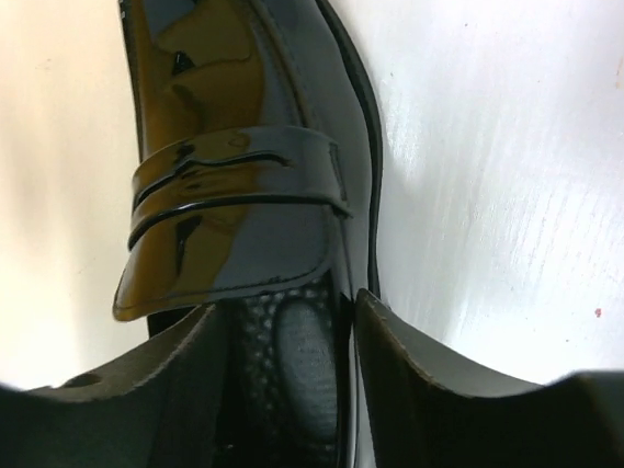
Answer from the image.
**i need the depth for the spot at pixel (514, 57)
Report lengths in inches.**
~6.9 inches

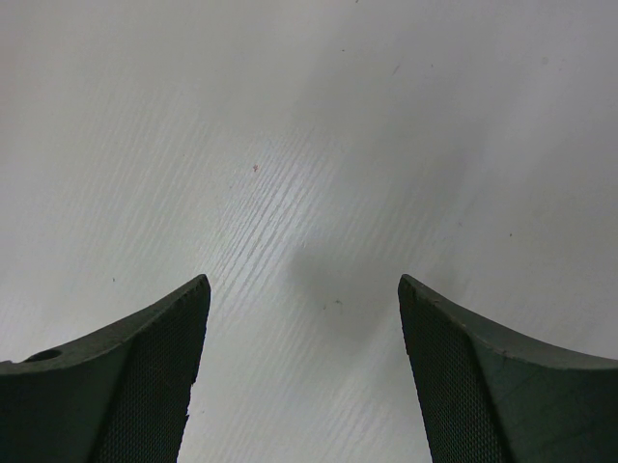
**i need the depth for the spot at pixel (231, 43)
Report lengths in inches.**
~8.0 inches

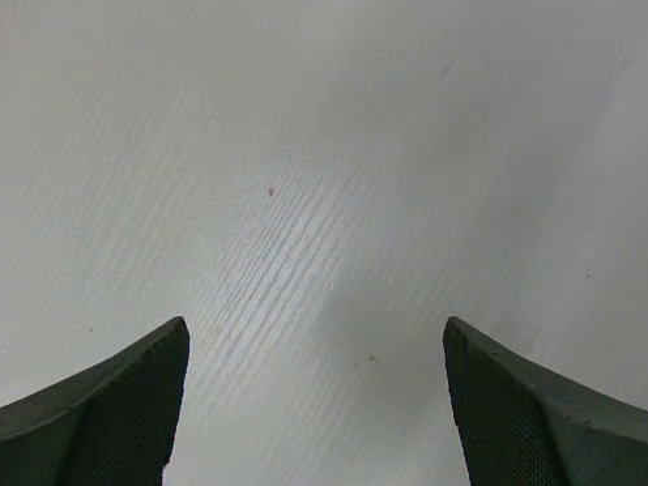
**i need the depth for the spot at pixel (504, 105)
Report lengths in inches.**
~8.0 inches

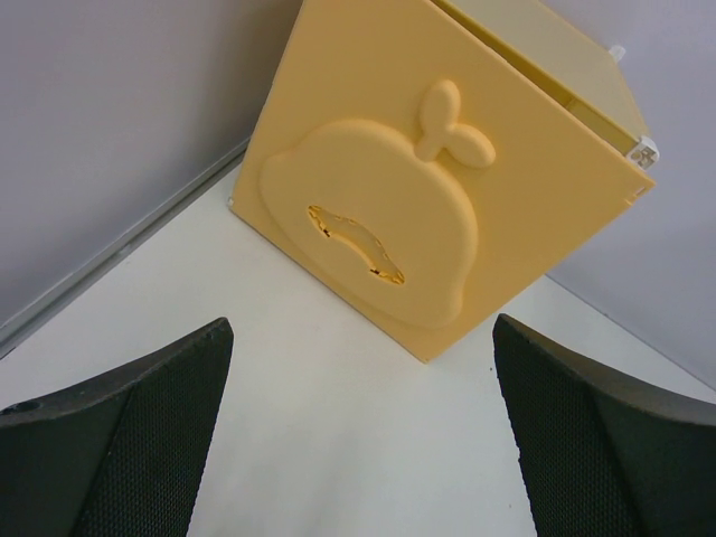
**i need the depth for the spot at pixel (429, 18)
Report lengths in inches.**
~14.4 inches

